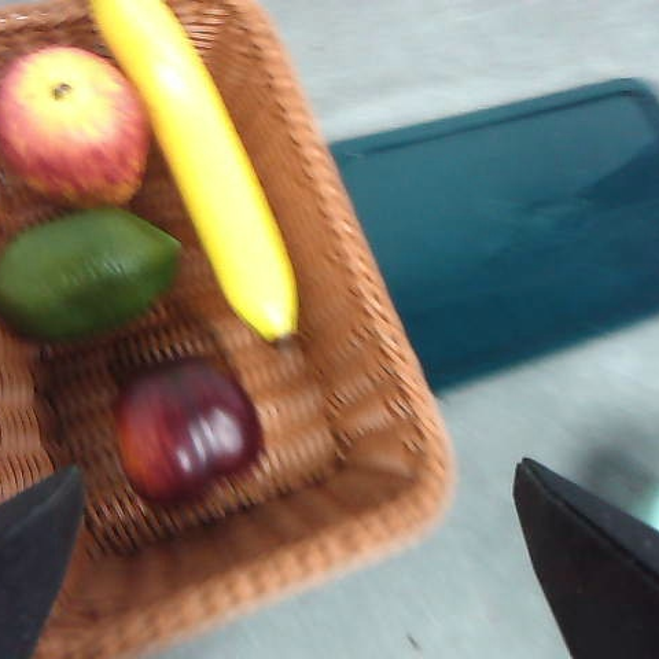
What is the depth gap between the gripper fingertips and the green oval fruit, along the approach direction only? 16.1 centimeters
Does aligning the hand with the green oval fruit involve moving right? nope
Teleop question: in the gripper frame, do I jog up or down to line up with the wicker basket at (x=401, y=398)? down
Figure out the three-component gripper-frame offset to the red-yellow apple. 10.4 centimeters left, then 6.0 centimeters up, then 18.8 centimeters forward
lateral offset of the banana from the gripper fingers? 4.9 centimeters left
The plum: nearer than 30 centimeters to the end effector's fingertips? yep
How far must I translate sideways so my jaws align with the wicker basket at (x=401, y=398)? 4.5 centimeters right
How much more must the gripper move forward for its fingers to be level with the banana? 21.7 centimeters
